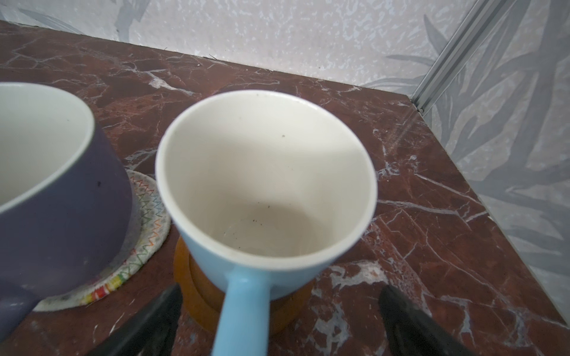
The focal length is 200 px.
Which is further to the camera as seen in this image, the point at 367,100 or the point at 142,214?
the point at 367,100

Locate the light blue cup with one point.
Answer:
(265,172)

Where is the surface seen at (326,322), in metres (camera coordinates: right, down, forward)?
(0.036, 0.097, 0.146)

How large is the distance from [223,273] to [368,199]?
0.181 ft

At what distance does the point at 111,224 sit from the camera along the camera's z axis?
11.5 cm

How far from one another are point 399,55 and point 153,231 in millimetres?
489

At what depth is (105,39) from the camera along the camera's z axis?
339 mm

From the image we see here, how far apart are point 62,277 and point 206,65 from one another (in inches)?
12.95

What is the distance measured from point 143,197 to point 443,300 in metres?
0.27

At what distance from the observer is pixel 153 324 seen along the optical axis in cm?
7.4

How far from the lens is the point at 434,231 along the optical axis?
211 mm

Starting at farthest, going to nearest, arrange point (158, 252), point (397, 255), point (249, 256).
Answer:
point (397, 255) > point (158, 252) > point (249, 256)

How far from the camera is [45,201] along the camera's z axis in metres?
0.08

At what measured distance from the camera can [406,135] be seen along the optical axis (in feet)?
1.03

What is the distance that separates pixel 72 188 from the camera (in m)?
0.09

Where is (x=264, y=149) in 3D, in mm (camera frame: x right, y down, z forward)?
(-8, -17, 124)

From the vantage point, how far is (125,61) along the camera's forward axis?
0.31m

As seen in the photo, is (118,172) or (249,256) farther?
(118,172)
